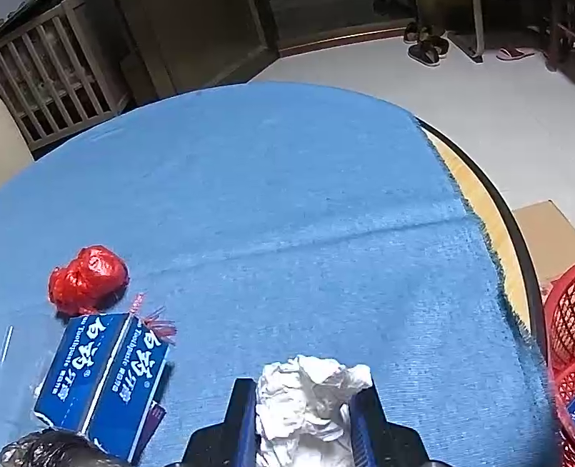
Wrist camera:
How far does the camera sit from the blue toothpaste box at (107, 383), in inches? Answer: 9.6
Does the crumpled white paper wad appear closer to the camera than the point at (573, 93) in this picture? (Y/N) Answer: Y
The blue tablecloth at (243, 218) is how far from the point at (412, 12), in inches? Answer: 103.2
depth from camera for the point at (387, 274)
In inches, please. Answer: 12.6
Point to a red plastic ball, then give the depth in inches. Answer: (89, 279), 13.9 inches
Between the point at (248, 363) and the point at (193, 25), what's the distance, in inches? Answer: 80.2
